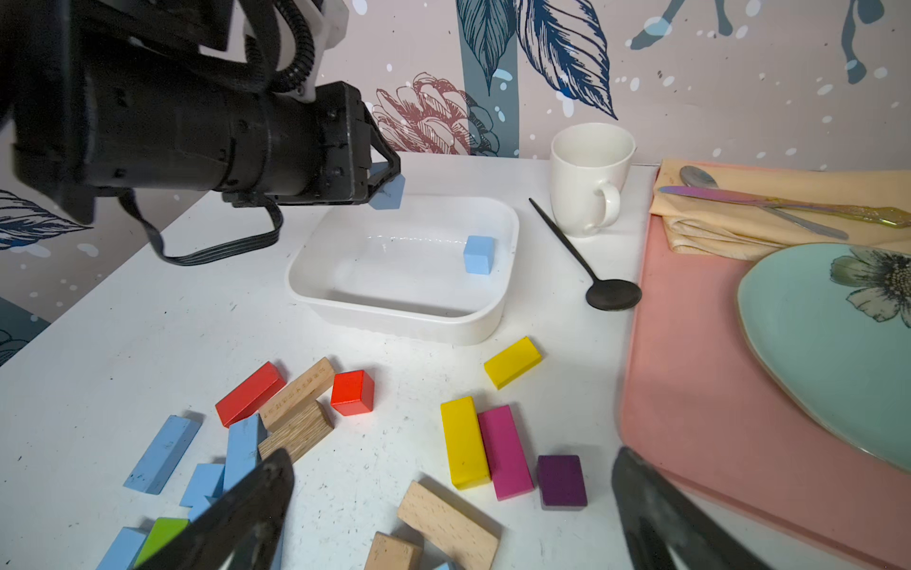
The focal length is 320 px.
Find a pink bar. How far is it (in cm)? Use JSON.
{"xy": [510, 476], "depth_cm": 24.2}
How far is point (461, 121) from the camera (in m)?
0.546
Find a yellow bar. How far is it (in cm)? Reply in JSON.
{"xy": [469, 471], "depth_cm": 23.7}
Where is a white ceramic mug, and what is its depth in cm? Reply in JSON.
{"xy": [593, 149], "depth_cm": 36.7}
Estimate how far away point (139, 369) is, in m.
0.386
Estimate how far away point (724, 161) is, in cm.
44.9
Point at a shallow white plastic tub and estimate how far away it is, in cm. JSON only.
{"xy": [377, 271], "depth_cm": 41.6}
